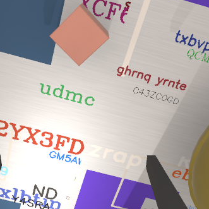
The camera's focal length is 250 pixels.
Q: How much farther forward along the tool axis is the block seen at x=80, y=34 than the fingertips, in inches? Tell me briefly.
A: Something like 2.1 inches.
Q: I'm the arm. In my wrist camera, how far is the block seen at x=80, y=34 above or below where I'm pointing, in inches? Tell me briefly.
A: 2.8 inches up relative to the gripper axis.
